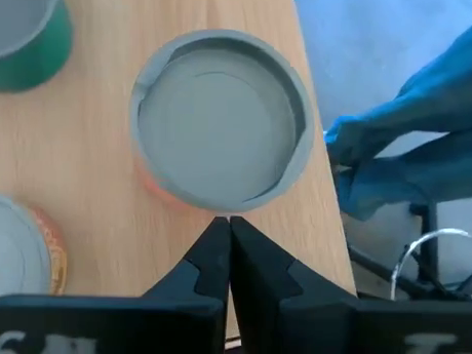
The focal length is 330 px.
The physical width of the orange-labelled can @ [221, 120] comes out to seven centimetres.
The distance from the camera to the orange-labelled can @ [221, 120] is thirteen centimetres.
